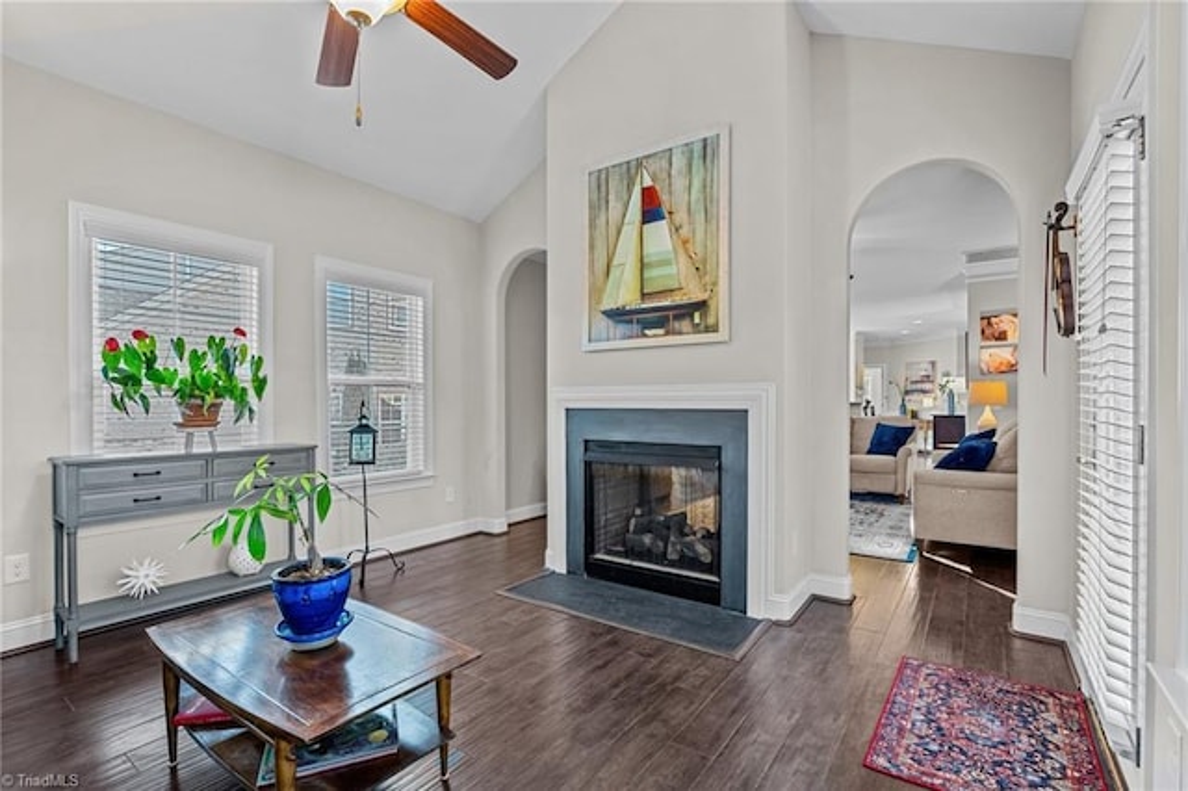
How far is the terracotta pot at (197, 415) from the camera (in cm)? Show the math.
Edges: (179, 413), (221, 414)
Physical size ≈ 23.1 cm
Apparent size = √((221 - 179)² + (414 - 413)²) = 42 px
Focal length ≈ 590 px
Depth = focal length × physical size / apparent size = 590 × 23.1 / 42 = 324.5 cm
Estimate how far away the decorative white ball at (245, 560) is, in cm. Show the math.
Edges: (227, 563), (263, 563)
Physical size ≈ 21.5 cm
Apparent size = 263 - 227 = 36 px
Depth = focal length × physical size / apparent size = 590 × 21.5 / 36 = 352.4 cm
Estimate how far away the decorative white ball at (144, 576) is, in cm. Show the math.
Edges: (116, 581), (164, 581)
Physical size ≈ 26.7 cm
Apparent size = 164 - 116 = 48 px
Depth = focal length × physical size / apparent size = 590 × 26.7 / 48 = 328.2 cm
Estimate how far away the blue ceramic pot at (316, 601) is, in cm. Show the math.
Edges: (271, 590), (350, 590)
Physical size ≈ 24.4 cm
Apparent size = 350 - 271 = 79 px
Depth = focal length × physical size / apparent size = 590 × 24.4 / 79 = 182.2 cm
